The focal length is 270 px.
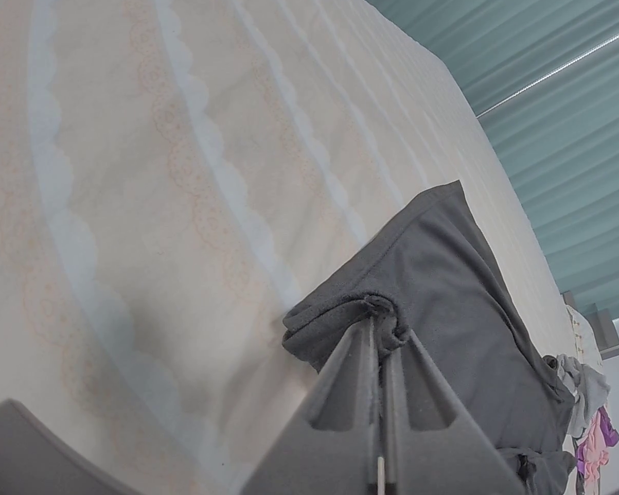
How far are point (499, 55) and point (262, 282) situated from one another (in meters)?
1.680

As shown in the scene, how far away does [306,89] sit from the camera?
198 millimetres

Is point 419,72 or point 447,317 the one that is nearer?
point 447,317

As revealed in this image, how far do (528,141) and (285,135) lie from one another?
5.194 ft

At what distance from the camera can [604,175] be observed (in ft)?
2.748

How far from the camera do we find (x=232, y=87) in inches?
5.90

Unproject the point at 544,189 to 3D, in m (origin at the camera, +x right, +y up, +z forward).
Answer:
(1.325, 0.283, 1.108)

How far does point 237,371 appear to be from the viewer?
0.373ft

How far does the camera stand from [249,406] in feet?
0.365

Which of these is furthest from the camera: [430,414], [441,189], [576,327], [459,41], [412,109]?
[459,41]

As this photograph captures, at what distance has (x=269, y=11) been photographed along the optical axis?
19.5 cm

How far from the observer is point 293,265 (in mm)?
146

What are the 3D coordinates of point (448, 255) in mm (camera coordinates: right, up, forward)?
(144, -13, 258)

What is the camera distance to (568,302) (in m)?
1.231

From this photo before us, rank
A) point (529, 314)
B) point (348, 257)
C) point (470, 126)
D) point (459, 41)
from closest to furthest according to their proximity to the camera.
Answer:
point (348, 257), point (529, 314), point (470, 126), point (459, 41)

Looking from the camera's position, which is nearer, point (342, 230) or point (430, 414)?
point (430, 414)

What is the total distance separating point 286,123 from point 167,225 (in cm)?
10.6

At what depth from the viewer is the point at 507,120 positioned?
1093mm

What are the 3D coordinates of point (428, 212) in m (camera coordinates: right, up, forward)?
(0.122, 0.034, 0.255)

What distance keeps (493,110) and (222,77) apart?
5.214ft

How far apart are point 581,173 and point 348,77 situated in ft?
5.221

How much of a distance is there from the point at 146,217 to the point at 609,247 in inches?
78.79
